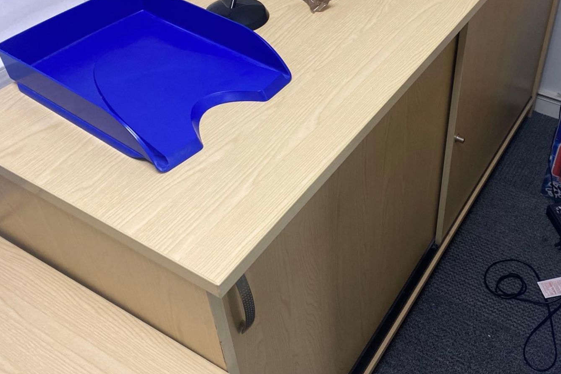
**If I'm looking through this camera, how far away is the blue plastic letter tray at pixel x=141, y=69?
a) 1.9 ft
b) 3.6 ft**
b) 3.6 ft

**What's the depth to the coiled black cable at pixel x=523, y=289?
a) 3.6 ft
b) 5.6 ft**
b) 5.6 ft

